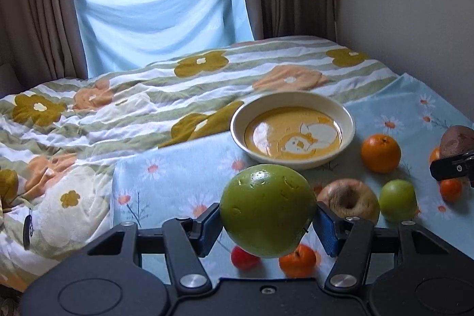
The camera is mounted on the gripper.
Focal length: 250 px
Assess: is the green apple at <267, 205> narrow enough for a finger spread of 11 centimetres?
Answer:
yes
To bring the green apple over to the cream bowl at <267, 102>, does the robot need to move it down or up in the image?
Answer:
up
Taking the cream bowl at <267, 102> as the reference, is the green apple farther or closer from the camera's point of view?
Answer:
closer
